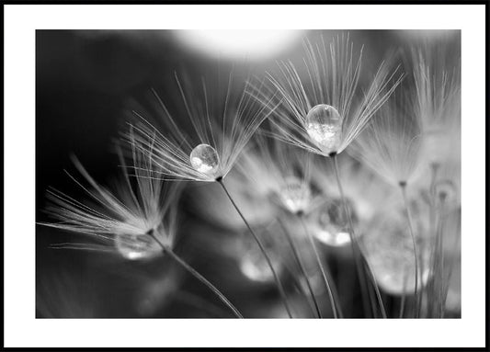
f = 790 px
The width across the dandelion seed at (205,141) works out to 0.8 centimetres.
The estimated depth of the dandelion seed at (205,141) from the camera is 5.2 centimetres.
